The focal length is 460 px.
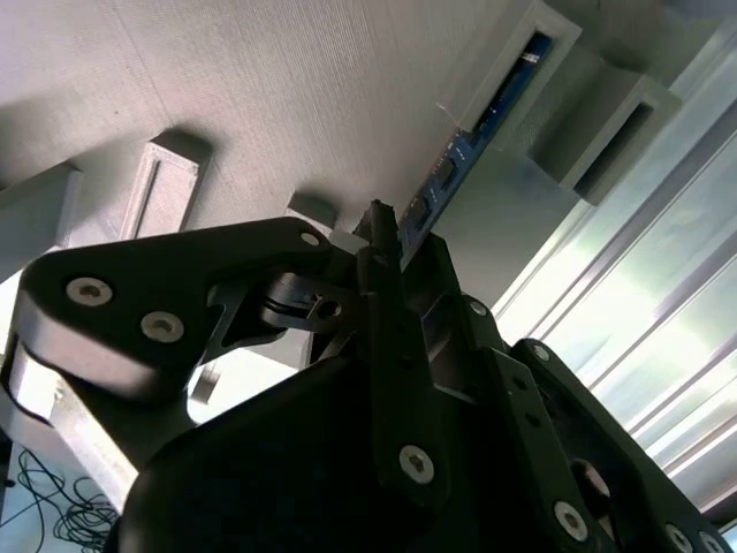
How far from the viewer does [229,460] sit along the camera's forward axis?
6.0 centimetres

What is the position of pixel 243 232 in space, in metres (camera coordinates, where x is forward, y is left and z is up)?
(0.104, 0.028, 0.009)

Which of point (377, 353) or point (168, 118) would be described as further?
point (168, 118)

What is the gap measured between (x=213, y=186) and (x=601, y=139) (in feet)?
0.407

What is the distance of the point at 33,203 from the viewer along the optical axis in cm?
14.2

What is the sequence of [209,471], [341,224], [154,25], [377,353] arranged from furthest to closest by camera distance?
[341,224], [154,25], [377,353], [209,471]

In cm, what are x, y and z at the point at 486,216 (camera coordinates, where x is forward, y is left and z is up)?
(16.4, -4.3, 2.0)

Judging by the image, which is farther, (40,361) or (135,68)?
(135,68)

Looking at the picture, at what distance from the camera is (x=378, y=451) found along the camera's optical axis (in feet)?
0.212

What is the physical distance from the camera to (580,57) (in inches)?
5.40

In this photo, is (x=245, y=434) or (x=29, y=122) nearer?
(x=245, y=434)

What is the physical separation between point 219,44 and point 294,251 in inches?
3.01

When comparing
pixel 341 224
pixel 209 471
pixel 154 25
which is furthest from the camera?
pixel 341 224

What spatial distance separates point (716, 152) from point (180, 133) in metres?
0.183

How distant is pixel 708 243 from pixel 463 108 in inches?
4.75

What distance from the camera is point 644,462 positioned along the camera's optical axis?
0.093 metres

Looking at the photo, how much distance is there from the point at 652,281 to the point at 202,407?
21.2 cm

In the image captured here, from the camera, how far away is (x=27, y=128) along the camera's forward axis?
0.150 metres

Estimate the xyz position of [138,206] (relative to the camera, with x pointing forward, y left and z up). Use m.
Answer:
(0.150, 0.076, 0.022)

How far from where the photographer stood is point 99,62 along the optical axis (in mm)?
139

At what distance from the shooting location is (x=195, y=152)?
148 mm

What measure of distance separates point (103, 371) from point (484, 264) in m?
0.138

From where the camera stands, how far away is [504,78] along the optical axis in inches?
4.72
